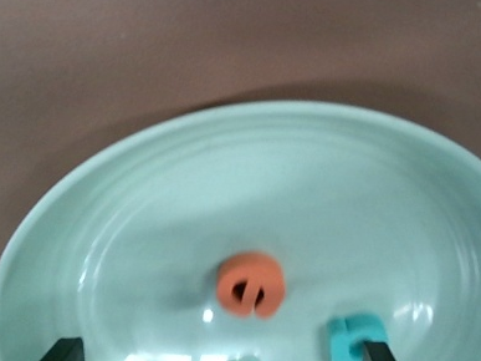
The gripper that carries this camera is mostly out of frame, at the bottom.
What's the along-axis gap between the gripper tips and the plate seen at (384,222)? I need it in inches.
It's 0.6 in.
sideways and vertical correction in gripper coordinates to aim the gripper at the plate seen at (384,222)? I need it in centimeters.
You'd move 5.6 cm to the right and 4.2 cm up.
